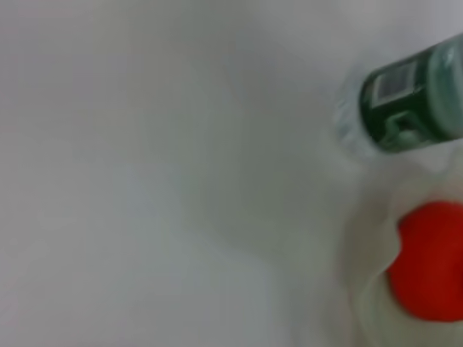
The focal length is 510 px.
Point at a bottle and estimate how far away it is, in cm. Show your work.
Pixel: (427, 98)
Opposite edges: (412, 55), (448, 140)
Size in the image = √((448 - 412)² + (140 - 55)²) = 92 px
True size ≈ 5.6 cm
Distance from the camera = focal length × true size / size in the image = 510 × 5.6 / 92 = 31.0 cm
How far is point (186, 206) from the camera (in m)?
0.303
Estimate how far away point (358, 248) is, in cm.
37.4
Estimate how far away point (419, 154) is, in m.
0.399
